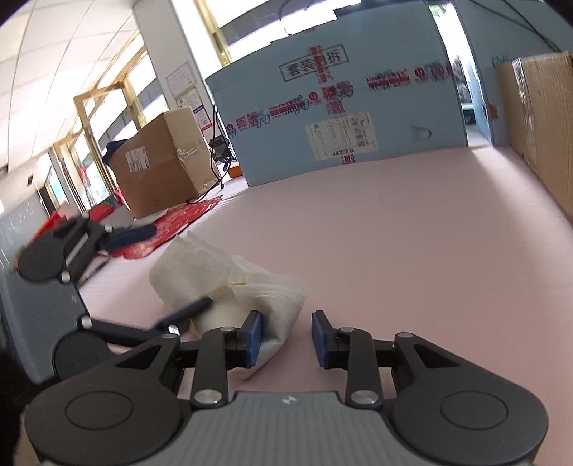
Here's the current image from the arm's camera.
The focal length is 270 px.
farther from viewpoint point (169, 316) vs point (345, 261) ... Point (345, 261)
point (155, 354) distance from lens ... 78 mm
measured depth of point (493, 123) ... 318 mm
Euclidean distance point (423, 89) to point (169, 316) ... 480 mm
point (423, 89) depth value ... 346 mm
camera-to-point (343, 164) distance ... 491 mm
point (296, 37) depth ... 372 mm
